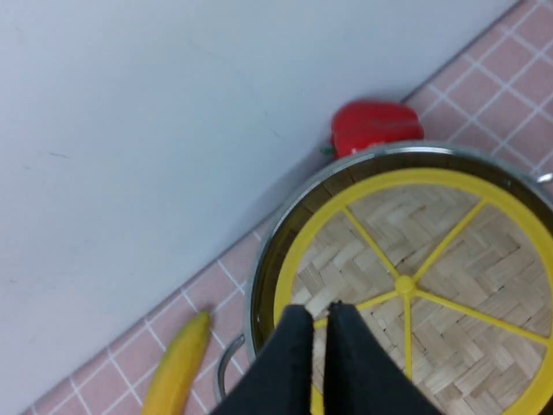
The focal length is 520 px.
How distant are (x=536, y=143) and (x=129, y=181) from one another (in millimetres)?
377

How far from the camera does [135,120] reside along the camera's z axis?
0.356 m

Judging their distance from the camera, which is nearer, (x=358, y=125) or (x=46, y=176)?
(x=46, y=176)

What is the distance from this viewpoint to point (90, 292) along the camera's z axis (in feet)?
1.506

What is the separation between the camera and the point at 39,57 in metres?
0.287

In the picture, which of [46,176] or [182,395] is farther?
[182,395]

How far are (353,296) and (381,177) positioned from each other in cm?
10.6

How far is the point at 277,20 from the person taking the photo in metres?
0.368

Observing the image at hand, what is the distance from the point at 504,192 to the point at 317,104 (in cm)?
17.8

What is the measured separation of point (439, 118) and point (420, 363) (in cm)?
28.3

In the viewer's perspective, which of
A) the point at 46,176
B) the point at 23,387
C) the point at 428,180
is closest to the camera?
the point at 46,176

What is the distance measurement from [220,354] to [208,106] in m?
0.241

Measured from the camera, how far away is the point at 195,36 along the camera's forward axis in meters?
0.336

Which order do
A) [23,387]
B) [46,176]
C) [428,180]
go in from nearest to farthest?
[46,176] → [428,180] → [23,387]

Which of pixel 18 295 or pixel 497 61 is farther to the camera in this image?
pixel 497 61

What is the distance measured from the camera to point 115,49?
0.308 metres

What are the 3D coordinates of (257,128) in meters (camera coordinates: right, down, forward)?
(-0.016, -0.067, 0.445)

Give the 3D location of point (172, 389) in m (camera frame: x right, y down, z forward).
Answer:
(-0.092, 0.162, 0.470)

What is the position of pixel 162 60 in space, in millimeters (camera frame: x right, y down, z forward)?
(-71, -92, 334)

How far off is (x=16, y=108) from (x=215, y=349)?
0.955 feet

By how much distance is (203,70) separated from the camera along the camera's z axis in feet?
1.182

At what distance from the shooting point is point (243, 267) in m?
0.524

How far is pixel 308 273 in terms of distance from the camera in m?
0.417
